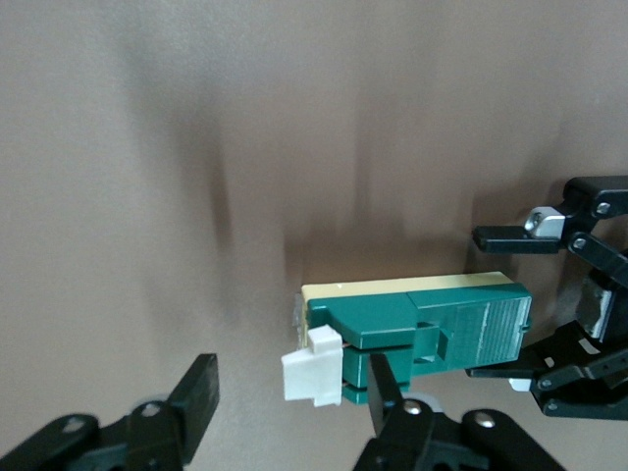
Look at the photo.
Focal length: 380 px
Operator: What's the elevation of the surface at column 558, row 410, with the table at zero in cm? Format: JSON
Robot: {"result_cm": 3.7}
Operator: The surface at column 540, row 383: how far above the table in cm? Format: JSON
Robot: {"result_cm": 3.4}
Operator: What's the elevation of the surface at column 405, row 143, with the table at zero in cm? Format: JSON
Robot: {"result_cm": 0.0}
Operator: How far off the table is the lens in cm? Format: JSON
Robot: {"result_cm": 18.3}
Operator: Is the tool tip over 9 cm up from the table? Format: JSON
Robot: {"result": false}
